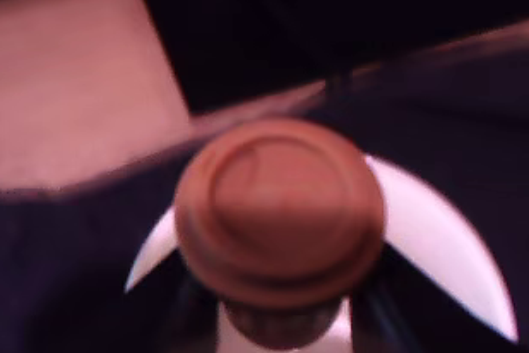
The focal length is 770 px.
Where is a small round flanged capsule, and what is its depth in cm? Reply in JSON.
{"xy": [281, 216], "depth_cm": 10.6}
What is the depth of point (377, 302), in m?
0.099
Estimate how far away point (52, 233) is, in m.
0.244
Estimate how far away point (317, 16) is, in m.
0.317
